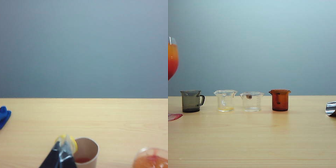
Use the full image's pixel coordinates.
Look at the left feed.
**When you look at this picture and think about how far things are from the camera, which would you say is nearer, the goblet at column 157, row 162 or the paper cup at column 88, row 154? Answer in a sentence.**
Depth-wise, of the goblet at column 157, row 162 and the paper cup at column 88, row 154, the nearer is the goblet.

**Please report the distance between the lens and pixel column 141, row 49. Answer in a sentence.**
In camera coordinates, pixel column 141, row 49 has a depth of 650 mm.

**Which one is closer to the lens, pixel column 24, row 131 or pixel column 60, row 89, in this image? Answer in a sentence.**
Of pixel column 60, row 89 and pixel column 24, row 131, the one nearer the lens is pixel column 24, row 131.

**Is pixel column 31, row 68 less than 300 mm away from where the picture was taken? True or false?**
false

